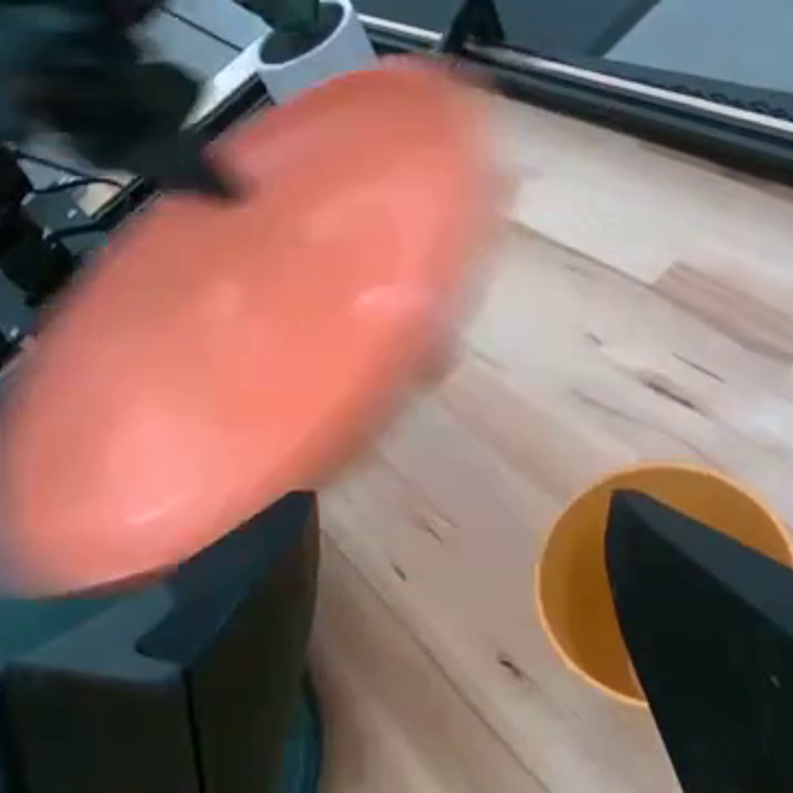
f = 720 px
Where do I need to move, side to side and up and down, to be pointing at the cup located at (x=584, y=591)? right by 5.6 cm and down by 9.8 cm
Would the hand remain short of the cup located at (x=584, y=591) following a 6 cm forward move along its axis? yes
